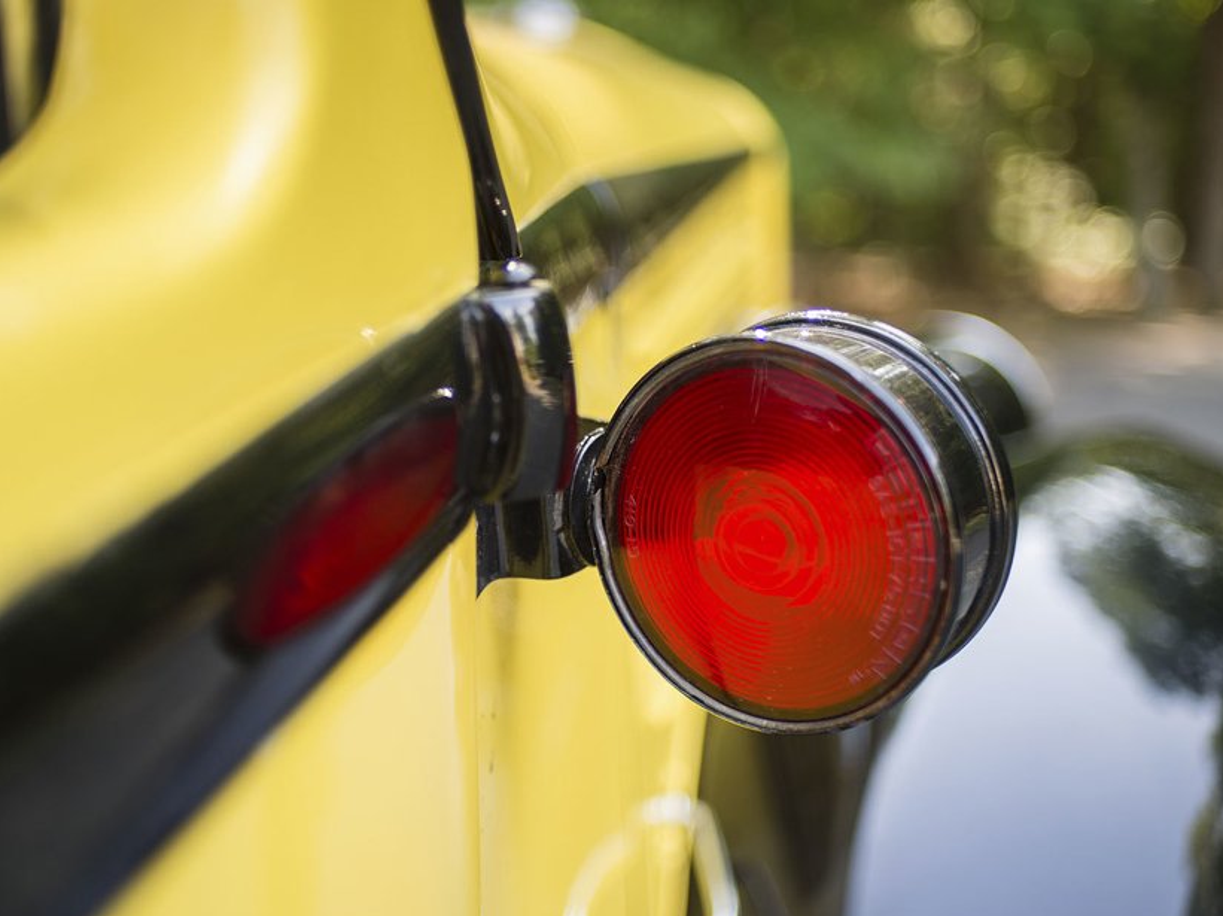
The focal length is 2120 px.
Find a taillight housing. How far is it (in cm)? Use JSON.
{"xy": [797, 519], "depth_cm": 57.0}
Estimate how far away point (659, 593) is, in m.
0.583
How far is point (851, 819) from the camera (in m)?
0.845
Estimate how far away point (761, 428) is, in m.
0.566
